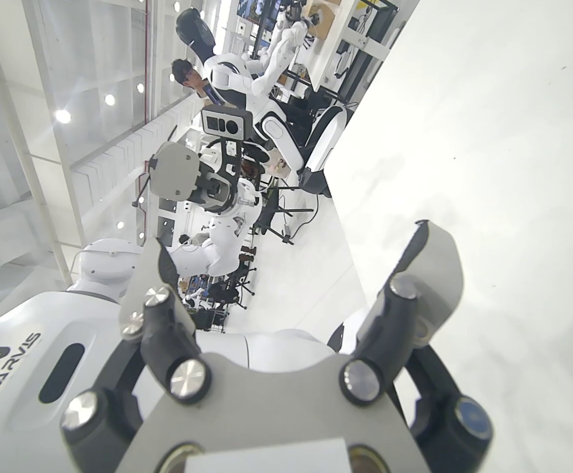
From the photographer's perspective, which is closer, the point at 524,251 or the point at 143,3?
the point at 524,251

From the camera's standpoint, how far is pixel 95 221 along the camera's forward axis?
440.2 centimetres

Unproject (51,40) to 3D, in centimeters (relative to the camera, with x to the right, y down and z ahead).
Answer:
(-310.9, -259.1, 273.7)

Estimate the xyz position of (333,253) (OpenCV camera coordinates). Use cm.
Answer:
(40.6, 13.3, 189.2)

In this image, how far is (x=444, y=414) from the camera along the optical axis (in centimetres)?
6.5

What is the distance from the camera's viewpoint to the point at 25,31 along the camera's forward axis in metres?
2.245

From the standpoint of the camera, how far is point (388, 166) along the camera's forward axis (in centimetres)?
35.3

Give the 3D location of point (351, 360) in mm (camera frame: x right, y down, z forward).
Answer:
(18, 33, 62)

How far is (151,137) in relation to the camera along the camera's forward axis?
15.636 ft

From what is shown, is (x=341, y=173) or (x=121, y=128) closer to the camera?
(x=341, y=173)

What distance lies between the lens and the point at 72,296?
15.23 inches

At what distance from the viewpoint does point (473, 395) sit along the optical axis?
182 millimetres

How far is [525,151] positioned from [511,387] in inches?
7.34

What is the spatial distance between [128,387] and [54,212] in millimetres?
5279

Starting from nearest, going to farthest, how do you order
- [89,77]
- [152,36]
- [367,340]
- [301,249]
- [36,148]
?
[367,340]
[301,249]
[36,148]
[89,77]
[152,36]

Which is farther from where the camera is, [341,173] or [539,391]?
[341,173]

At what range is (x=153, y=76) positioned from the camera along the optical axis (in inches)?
173.78

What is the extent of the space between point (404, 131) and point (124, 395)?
0.413 m

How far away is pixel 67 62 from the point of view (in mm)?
3039

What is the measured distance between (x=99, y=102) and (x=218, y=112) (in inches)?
205.48

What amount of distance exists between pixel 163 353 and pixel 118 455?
0.022m

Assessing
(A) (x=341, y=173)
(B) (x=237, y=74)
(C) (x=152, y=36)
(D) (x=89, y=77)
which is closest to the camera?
(A) (x=341, y=173)

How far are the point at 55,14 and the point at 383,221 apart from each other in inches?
190.73
